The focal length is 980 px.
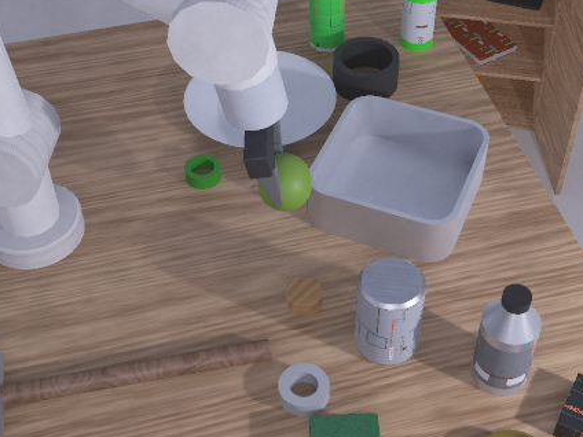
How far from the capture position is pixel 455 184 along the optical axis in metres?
1.304

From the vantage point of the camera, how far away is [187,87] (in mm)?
1426

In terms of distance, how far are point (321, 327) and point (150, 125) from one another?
17.06 inches

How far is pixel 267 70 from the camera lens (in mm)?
979

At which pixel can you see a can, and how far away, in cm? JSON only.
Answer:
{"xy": [326, 6], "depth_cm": 144.3}

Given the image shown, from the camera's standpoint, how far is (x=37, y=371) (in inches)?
43.87

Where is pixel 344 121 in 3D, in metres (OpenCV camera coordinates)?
(0.071, -0.129, 1.299)

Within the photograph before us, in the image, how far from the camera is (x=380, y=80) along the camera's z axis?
4.588 feet

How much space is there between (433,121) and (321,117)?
16.6cm

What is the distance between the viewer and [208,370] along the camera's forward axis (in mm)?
1100

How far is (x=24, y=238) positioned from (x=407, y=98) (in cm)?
58.6

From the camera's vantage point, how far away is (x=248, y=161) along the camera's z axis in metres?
1.011

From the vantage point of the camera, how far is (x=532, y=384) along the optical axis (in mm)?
1091

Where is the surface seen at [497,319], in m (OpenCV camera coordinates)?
(0.213, 0.105, 1.012)
